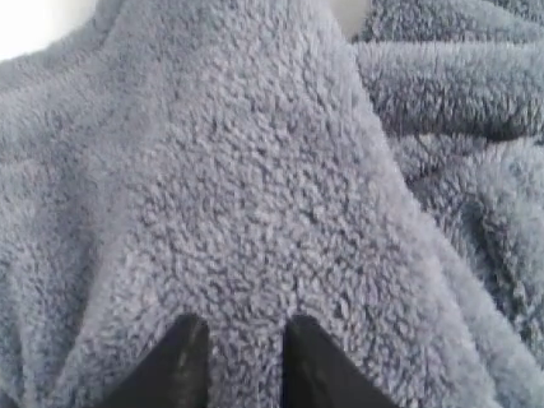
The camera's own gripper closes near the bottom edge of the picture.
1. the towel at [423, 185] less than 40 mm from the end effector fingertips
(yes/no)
No.
